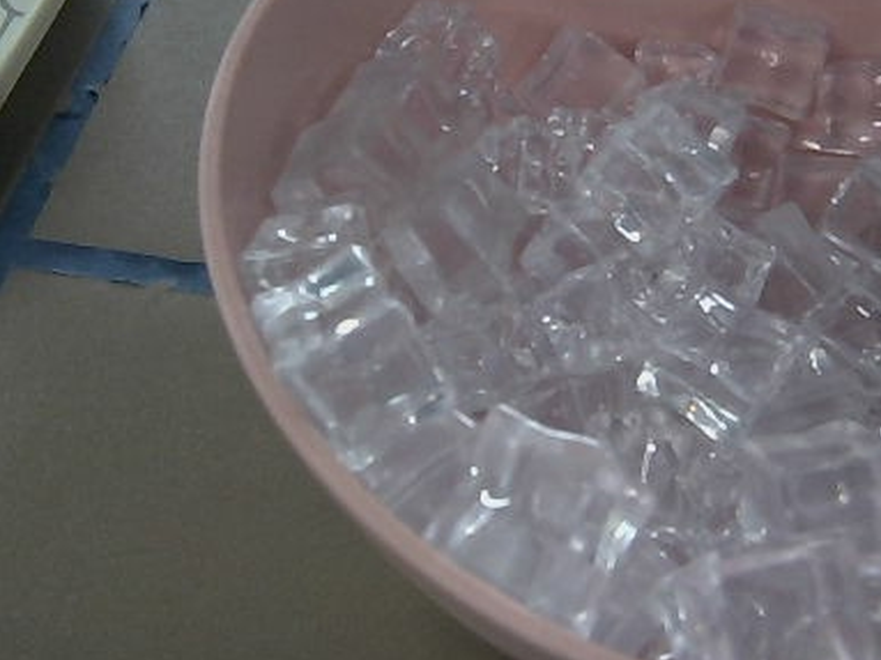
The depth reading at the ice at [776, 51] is 25cm.
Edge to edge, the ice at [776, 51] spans 2cm.
